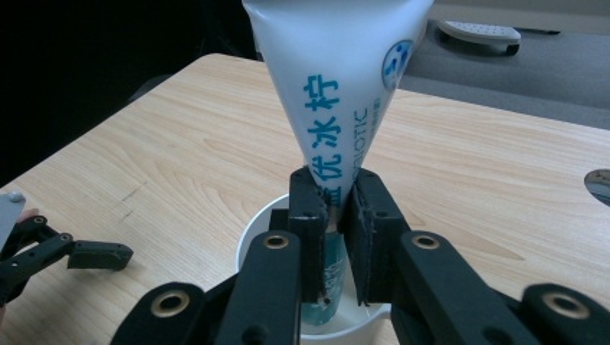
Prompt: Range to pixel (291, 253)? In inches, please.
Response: Estimated at 2.6 inches.

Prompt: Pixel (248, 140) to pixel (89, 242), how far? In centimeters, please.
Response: Straight line: 18.1 centimeters.

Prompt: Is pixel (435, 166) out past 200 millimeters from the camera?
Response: yep

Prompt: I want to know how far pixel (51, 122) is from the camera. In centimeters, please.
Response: Estimated at 116.4 centimeters.

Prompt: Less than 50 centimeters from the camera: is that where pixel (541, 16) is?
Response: nope

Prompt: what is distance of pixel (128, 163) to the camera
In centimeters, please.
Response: It's roughly 35.0 centimeters from the lens.

